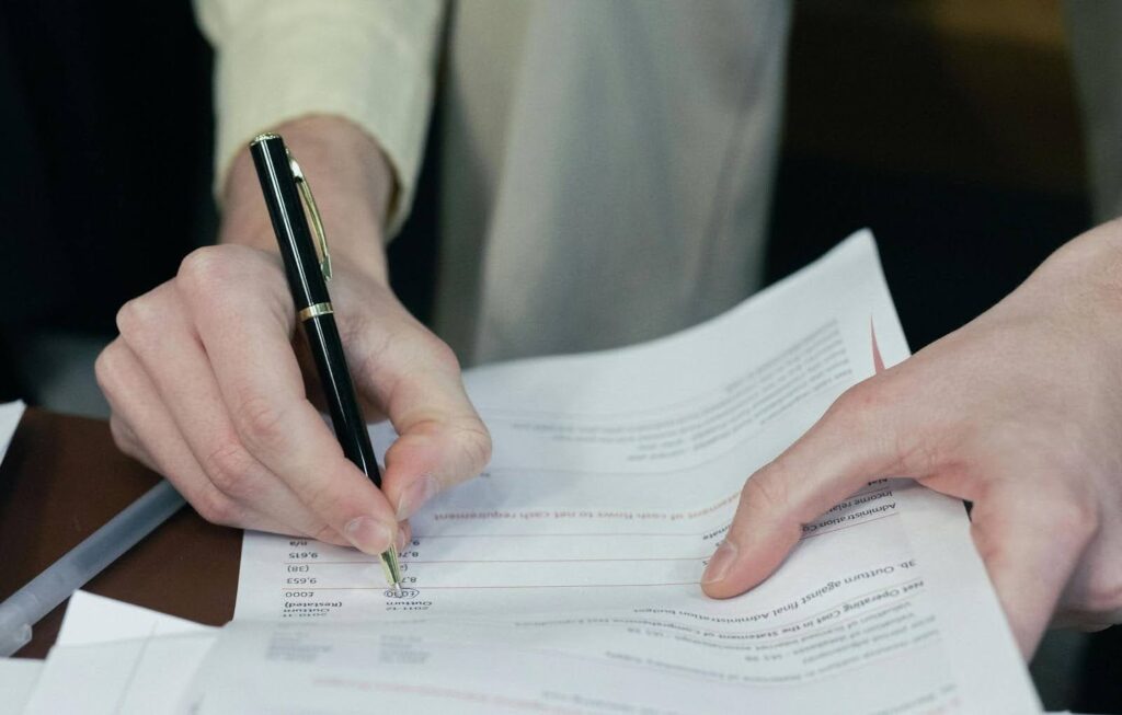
Depth of the gold pen clip near (315, 218) from the viewer? Answer: The depth is 459mm.
Depth of the black ballpoint pen near (317, 301) from the viewer? Answer: The depth is 441mm.
Can I get the width of the black ballpoint pen near (317, 301)? Answer: It measures about 9mm.
Can you estimate how long the black ballpoint pen near (317, 301) is? Answer: About 127mm.
Longest visible extent of the gold pen clip near (315, 218)? Answer: About 37mm.
